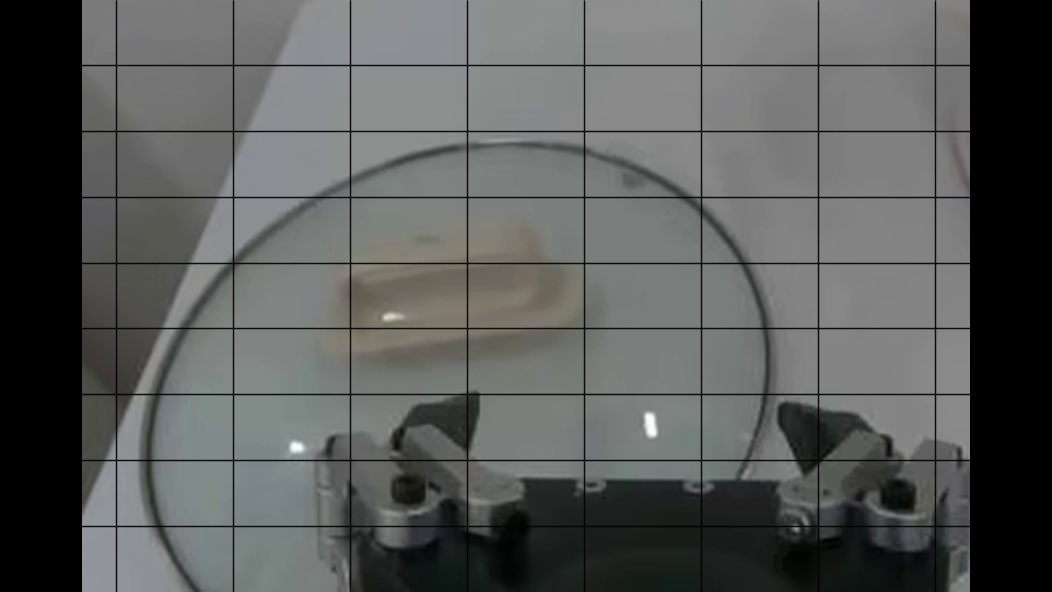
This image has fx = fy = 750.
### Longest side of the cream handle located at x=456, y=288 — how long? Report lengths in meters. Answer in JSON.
{"value_m": 0.105}

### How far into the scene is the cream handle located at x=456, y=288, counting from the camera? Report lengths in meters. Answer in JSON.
{"value_m": 0.312}

